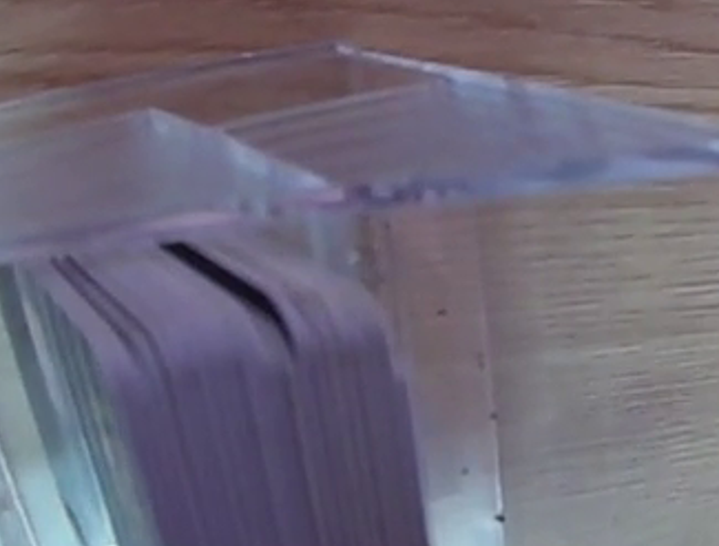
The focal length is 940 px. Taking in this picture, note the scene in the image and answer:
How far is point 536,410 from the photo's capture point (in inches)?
5.57

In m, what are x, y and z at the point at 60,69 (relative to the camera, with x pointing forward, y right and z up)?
(0.113, -0.038, 0.026)

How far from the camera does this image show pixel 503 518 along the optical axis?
14.8cm

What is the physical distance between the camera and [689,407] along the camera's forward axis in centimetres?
14.7

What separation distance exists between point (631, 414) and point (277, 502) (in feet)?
0.29

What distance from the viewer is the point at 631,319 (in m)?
0.14

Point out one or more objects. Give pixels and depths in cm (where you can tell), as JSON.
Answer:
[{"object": "dark credit cards", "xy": [271, 483], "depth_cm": 7.1}, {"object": "clear case", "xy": [602, 306]}]

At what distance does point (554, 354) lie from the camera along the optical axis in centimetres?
13.9

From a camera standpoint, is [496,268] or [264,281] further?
[496,268]

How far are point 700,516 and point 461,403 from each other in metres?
0.05

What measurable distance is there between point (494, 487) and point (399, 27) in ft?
0.24

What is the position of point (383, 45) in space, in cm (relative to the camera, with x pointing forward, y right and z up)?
(11.9, 0.3, 3.0)

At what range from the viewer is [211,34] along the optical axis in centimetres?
11.5

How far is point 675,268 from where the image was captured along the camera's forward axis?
0.450ft

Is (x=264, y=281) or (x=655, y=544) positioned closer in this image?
(x=264, y=281)

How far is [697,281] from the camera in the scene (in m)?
0.14

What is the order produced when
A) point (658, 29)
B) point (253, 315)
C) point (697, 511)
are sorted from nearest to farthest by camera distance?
1. point (253, 315)
2. point (658, 29)
3. point (697, 511)

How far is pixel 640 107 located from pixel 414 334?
45 millimetres
